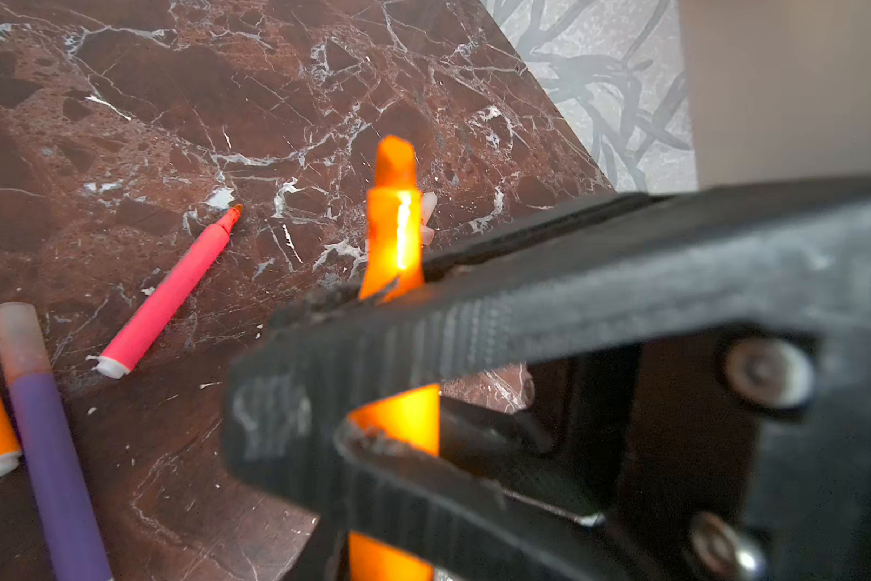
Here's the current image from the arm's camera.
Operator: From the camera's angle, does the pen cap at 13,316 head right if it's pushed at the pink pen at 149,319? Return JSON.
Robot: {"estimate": "yes"}
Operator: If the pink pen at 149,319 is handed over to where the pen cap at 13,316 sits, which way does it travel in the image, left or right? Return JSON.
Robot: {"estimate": "left"}
